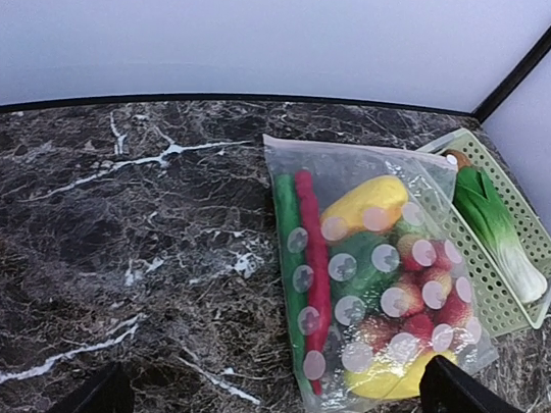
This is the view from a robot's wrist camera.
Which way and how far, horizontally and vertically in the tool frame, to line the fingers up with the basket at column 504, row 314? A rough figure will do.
You'd move 31 centimetres to the right and 20 centimetres down.
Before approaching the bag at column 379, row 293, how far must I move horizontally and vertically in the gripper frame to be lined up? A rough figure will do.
In the gripper's own frame, pointing the fingers straight at the bag at column 379, row 293 calls for a shift of 9 centimetres to the right and 10 centimetres down.
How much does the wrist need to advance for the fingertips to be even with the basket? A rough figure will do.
That'd be 22 centimetres.
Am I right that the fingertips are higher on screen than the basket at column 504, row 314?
No.
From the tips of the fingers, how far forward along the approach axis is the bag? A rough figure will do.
I'd say 17 centimetres.
